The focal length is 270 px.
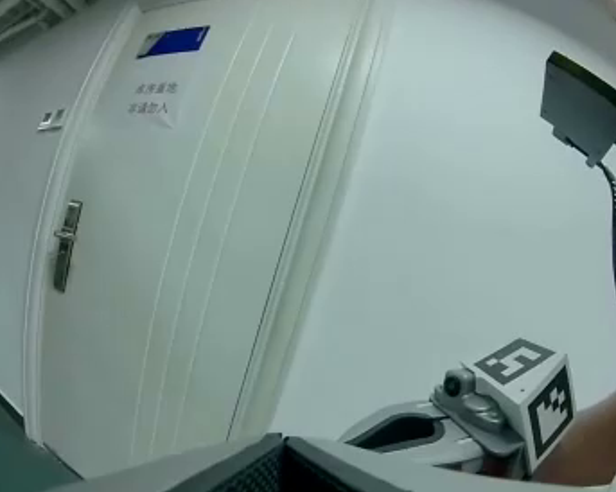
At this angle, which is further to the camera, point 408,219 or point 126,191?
point 126,191

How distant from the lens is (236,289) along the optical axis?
661 mm

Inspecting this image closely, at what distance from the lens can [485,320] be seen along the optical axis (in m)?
0.57

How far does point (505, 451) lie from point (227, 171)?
2.489 feet

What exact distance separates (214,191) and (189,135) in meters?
0.21

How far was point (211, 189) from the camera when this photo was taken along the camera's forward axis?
2.339ft

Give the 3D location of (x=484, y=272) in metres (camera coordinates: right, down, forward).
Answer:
(0.417, 0.047, 0.592)

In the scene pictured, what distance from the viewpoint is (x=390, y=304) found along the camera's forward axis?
24.11 inches

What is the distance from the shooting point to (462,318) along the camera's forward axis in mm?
582

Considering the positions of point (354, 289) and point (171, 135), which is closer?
point (354, 289)

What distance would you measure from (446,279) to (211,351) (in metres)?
0.62

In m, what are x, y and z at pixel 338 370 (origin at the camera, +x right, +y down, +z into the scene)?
(0.078, 0.297, 0.603)

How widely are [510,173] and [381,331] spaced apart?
20.31 inches

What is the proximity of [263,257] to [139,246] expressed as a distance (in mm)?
394

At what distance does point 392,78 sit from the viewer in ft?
2.29

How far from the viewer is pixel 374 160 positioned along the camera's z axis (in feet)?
2.19

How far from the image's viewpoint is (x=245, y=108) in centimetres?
73.5

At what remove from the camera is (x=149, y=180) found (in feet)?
2.46

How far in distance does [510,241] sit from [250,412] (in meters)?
0.79

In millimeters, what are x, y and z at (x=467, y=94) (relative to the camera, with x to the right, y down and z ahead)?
(425, -420, 663)

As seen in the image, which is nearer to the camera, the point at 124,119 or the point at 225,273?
the point at 225,273
